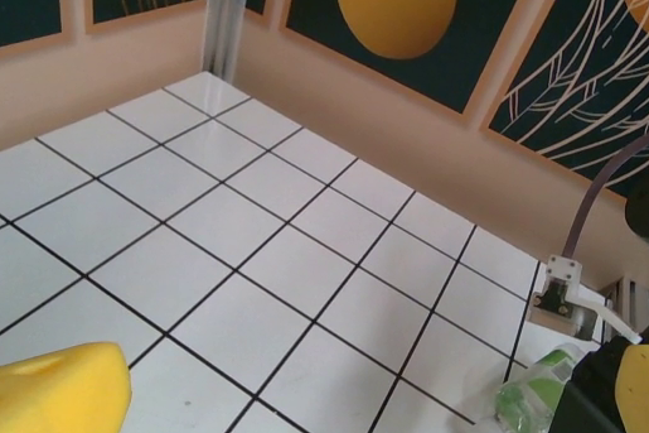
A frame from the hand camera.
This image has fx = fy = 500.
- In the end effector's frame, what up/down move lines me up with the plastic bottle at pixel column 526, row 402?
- 298 mm down.
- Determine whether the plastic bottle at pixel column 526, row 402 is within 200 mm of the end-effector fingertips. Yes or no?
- No.
